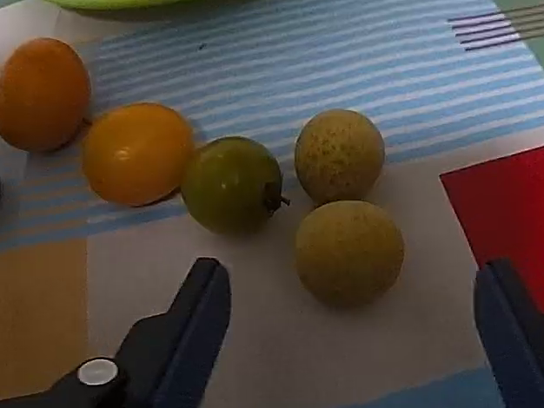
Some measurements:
What depth would a depth sensor at the camera report for the dull yellow-brown round fruit seen at (351, 250)? 125 mm.
Judging by the image, how wide do you think the dull yellow-brown round fruit seen at (351, 250) is? 27 mm.
